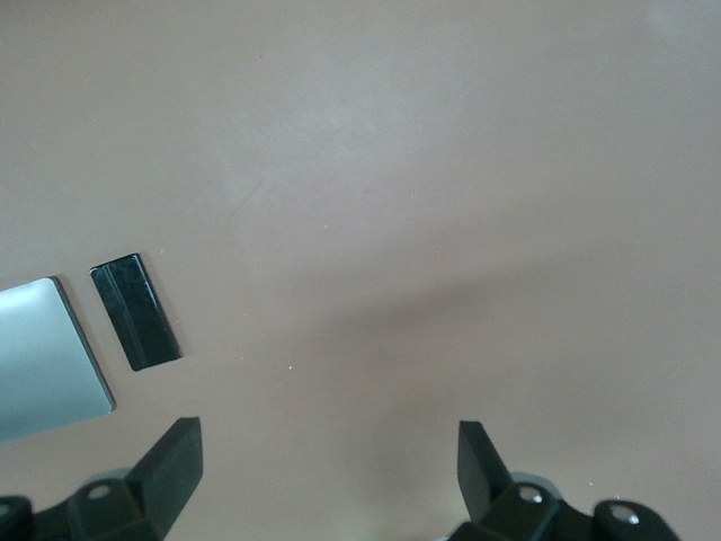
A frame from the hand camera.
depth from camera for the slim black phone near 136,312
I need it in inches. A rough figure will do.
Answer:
The depth is 24 in.
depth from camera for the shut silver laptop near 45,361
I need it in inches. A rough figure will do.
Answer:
The depth is 25 in.
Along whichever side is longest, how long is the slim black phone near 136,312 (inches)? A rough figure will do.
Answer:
I'd say 6 in.
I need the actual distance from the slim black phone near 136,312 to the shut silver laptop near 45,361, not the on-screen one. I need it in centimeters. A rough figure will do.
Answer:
Approximately 16 cm.
